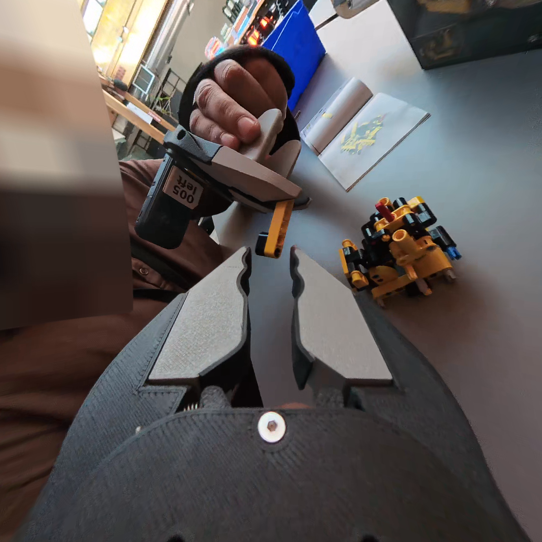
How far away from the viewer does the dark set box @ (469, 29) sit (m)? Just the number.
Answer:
0.191
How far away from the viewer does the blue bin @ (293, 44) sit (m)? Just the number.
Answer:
0.461
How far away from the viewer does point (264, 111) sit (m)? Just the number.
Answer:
0.182
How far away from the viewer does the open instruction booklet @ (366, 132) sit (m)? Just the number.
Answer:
0.277
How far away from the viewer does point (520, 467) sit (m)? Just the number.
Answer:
0.103
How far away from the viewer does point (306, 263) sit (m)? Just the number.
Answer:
0.116
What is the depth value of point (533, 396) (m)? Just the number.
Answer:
0.108
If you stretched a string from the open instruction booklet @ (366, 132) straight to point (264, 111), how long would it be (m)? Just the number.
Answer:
0.160
